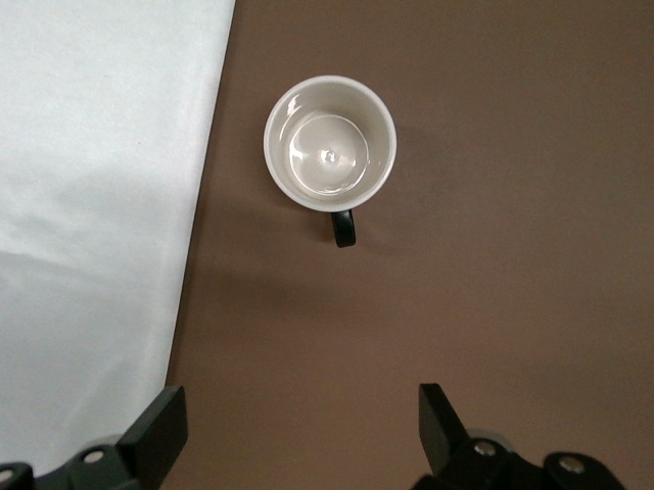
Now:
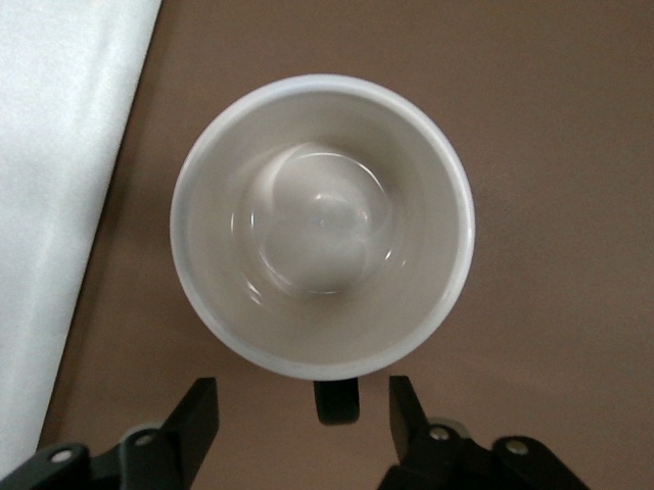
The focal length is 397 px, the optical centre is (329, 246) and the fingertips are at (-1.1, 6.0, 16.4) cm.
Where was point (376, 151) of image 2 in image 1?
[354, 112]
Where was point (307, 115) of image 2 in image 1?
[318, 95]
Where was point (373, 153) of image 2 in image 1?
[352, 113]
